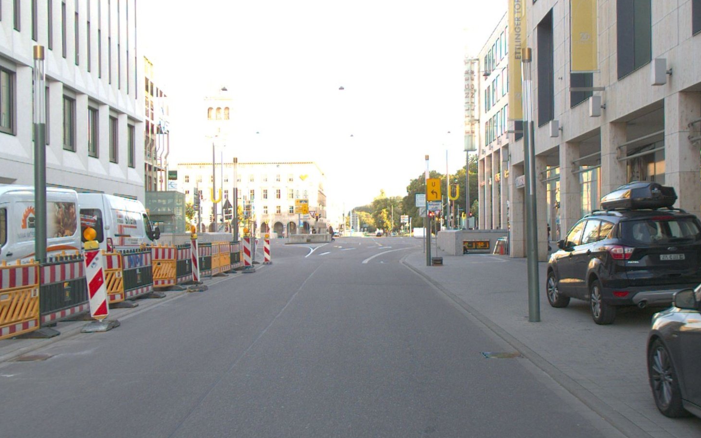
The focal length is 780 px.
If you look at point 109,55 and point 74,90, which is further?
point 109,55

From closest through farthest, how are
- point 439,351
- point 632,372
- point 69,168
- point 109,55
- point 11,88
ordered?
point 632,372 → point 439,351 → point 11,88 → point 69,168 → point 109,55

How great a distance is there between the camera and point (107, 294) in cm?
1520

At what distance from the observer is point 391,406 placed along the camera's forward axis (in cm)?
710

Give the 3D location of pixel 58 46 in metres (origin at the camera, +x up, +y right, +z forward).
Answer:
(5.82, -10.36, 27.91)

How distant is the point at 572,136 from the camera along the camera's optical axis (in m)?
26.6

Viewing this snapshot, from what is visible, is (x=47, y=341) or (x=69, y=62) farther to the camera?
(x=69, y=62)

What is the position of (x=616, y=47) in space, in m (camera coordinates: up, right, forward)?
(4.62, 7.53, 22.03)

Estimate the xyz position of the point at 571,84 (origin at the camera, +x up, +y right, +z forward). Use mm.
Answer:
(4380, 7577, 26666)

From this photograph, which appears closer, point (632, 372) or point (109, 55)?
point (632, 372)

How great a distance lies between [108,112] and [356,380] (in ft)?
90.2

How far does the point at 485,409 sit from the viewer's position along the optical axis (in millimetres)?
7027

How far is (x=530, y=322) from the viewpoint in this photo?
13.0 meters

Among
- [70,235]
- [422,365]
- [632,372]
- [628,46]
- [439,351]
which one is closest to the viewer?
[632,372]

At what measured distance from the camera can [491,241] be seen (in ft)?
181

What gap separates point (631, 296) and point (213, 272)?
621 inches

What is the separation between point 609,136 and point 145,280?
1358 cm

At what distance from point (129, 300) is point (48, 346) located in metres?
5.22

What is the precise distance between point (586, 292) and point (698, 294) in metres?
7.31

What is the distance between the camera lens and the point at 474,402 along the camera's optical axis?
7.28 m

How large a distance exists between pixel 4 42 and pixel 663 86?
18665 mm

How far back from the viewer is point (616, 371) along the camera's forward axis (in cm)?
839

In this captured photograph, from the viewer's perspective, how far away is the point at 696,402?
19.4 ft
